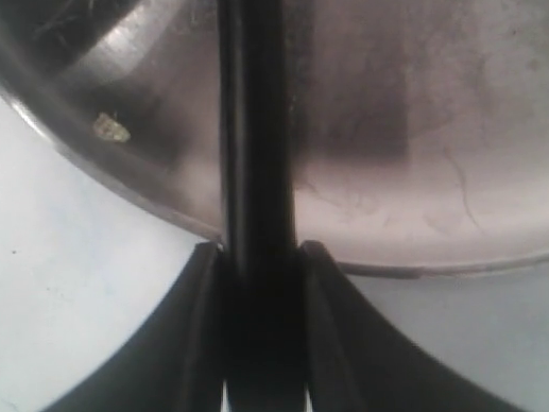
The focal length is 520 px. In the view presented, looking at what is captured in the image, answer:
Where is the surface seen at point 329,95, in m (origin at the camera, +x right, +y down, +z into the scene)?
(0.014, -0.029, 0.134)

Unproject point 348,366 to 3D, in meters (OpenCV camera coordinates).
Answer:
(0.010, 0.021, 0.073)

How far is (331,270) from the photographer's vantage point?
0.10 m

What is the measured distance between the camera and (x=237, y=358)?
0.374 feet

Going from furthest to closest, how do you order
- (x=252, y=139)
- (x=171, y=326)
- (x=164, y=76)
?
(x=164, y=76), (x=252, y=139), (x=171, y=326)

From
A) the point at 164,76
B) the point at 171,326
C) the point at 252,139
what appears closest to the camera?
the point at 171,326

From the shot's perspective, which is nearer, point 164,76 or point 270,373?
point 270,373

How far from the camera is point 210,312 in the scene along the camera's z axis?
0.322 ft

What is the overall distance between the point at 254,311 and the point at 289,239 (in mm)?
17

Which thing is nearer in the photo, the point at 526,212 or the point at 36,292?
the point at 526,212

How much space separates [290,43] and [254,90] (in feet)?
0.09

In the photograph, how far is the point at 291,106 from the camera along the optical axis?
0.445ft

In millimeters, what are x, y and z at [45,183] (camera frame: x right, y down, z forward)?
(-68, -7, 152)

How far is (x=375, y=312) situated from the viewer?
0.09m

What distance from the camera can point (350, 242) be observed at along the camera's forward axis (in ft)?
0.45

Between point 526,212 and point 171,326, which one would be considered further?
point 526,212

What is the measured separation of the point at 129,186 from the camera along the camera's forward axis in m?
0.14

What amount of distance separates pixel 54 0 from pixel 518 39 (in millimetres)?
120

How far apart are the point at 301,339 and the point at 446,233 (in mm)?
48

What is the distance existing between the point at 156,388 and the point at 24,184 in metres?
0.11

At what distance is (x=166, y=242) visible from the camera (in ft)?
0.49

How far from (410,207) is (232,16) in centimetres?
6.4

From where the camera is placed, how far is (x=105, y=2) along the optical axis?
0.450ft
